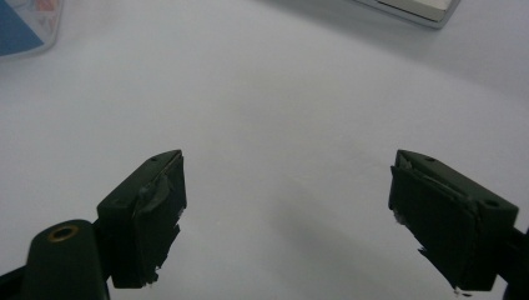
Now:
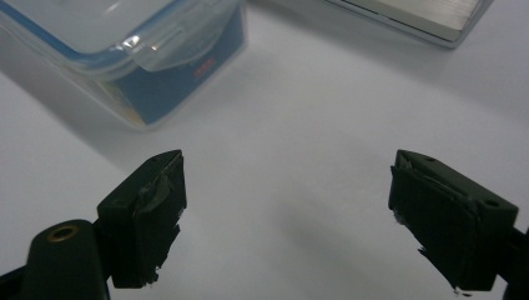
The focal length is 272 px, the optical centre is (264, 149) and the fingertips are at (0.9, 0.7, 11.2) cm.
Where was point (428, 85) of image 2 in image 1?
[415, 64]
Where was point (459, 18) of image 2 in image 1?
out of view
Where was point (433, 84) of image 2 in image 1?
[422, 62]
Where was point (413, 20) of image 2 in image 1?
[398, 1]
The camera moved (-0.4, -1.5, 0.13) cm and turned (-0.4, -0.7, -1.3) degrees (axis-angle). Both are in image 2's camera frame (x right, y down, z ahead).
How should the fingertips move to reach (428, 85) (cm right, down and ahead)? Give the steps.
Match in image 1: (415, 64)
Lens distortion: small
With the camera's turn undone = (415, 64) rotated by (0.4, 0.7, 1.3) degrees = (422, 65)
Parallax in y = 65 - 85 = -20 px
Pixels from centre = 65 - 149 = -84 px
Depth = (focal length * move down - pixels from centre * move ahead) / parallax = (272 * (-1.5) - (-84) * 0.13) / (-20) = (-408 - (-10.92)) / (-20) = -397.08 / (-20) = 19.9 cm
Right of the camera = (x - centre x) * depth / focal length = (428 - 264) * 19.9 / 272 = 12.0 cm
Down from the camera = (y - centre y) * depth / focal length = (85 - 149) * 19.9 / 272 = -4.7 cm
Offset = (right, down, depth) - fingertips = (12.0, -4.7, 19.9) - (0.9, 0.7, 11.2) = (11.1, -5.4, 8.7) cm
Between the fingers? no
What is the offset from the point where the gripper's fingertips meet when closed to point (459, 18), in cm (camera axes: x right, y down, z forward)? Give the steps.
Match in image 1: out of view, so can't triangulate
Estimated depth ≈ 19.8 cm
Right of the camera ≈ 14.4 cm
Down from the camera ≈ -9.7 cm
Offset = (right, down, depth) - fingertips = (14.4, -9.7, 19.8) - (0.9, 0.7, 11.2) = (13.5, -10.4, 8.6) cm
Between the fingers? no
